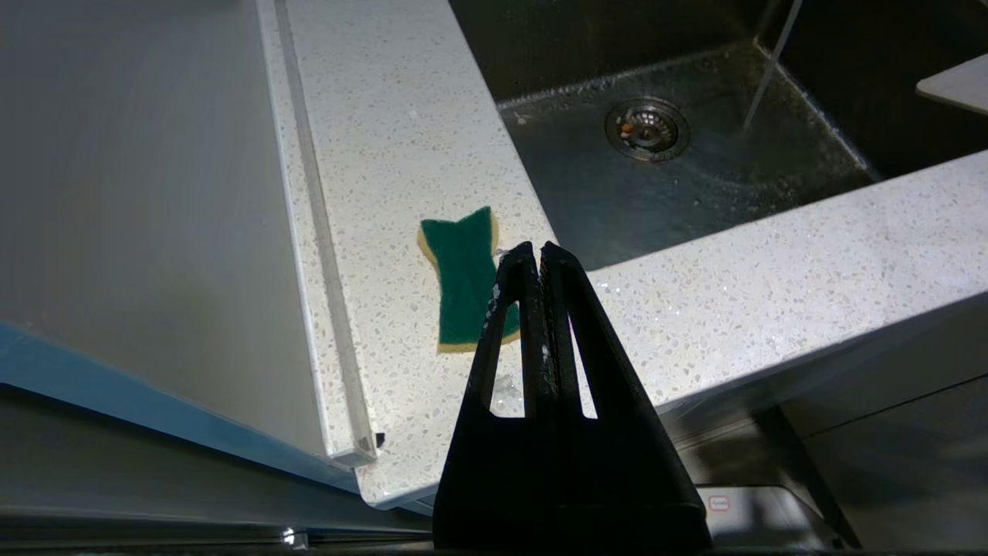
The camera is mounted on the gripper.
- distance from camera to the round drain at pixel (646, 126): 711 mm
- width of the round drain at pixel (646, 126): 117 mm
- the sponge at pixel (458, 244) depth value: 351 mm
